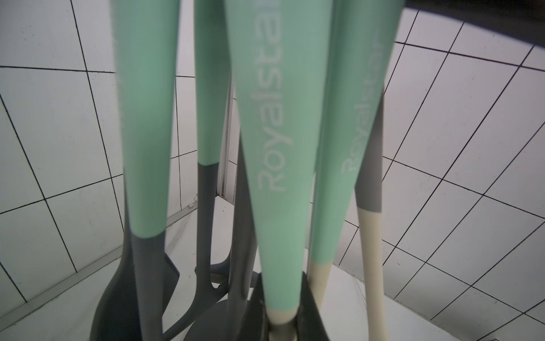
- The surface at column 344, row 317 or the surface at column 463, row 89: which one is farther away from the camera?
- the surface at column 344, row 317
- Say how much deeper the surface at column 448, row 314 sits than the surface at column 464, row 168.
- 8.8 centimeters behind.
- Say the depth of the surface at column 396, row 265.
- Approximately 42.1 centimeters.
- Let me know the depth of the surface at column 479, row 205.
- About 31.7 centimeters from the camera.
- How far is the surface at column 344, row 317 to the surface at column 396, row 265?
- roughly 16.7 centimeters
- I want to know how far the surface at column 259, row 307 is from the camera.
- Around 6.9 centimeters.
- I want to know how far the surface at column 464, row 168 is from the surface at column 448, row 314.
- Somewhere around 30.5 centimeters.
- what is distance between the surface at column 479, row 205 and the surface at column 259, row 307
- Around 41.8 centimeters, point to point.
